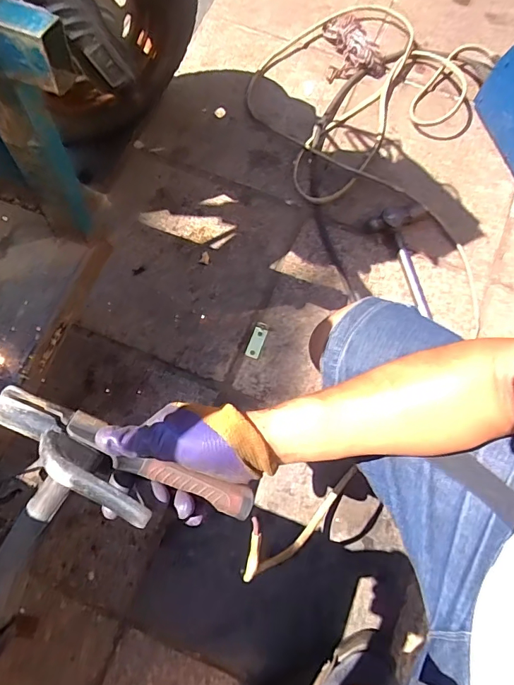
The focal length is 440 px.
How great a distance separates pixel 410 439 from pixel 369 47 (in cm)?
100.4

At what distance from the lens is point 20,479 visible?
1.661 ft

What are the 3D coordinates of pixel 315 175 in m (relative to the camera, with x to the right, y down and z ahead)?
(0.126, -0.360, 0.956)

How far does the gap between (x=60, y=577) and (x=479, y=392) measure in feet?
2.342

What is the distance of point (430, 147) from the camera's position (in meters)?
0.990

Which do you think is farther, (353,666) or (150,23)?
(150,23)

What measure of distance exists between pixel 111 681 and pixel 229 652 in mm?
193

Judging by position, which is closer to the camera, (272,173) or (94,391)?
(94,391)

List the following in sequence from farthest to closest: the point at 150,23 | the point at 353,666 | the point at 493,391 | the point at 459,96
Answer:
the point at 459,96 > the point at 150,23 > the point at 353,666 > the point at 493,391

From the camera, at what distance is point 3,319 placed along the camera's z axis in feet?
1.904

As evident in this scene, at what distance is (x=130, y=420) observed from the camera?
834mm

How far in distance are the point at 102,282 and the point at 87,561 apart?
0.502 metres

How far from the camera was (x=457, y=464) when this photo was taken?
0.442 meters

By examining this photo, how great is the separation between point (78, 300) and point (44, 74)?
30.8 centimetres

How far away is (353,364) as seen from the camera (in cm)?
49.0

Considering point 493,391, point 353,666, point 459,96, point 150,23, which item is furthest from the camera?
point 459,96

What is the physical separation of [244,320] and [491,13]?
1.021m

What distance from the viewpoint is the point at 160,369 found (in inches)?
32.76

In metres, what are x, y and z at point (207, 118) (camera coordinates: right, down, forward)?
(-0.112, -0.511, 1.011)

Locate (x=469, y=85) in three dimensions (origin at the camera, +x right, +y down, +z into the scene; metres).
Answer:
(0.488, -0.590, 1.015)

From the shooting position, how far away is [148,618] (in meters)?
0.737

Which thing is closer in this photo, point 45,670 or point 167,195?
point 45,670

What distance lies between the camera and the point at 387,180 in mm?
941
